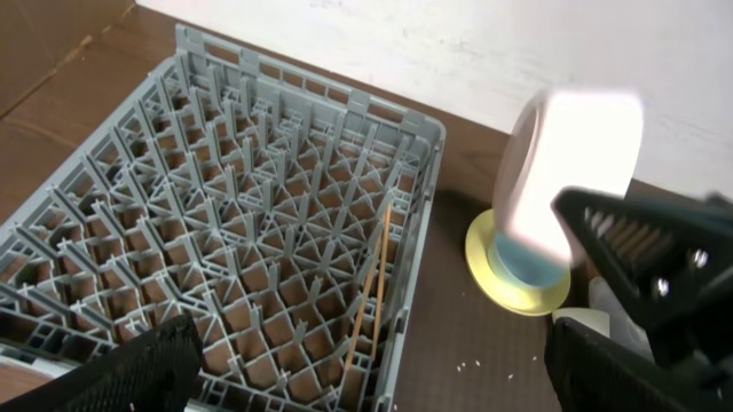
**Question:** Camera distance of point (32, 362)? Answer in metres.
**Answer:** 0.352

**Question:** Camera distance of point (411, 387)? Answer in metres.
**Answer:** 0.482

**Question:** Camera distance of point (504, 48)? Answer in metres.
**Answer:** 0.638

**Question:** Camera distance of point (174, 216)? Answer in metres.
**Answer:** 0.522

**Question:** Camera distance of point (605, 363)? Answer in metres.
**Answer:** 0.072

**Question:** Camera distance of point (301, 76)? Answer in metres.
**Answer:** 0.624

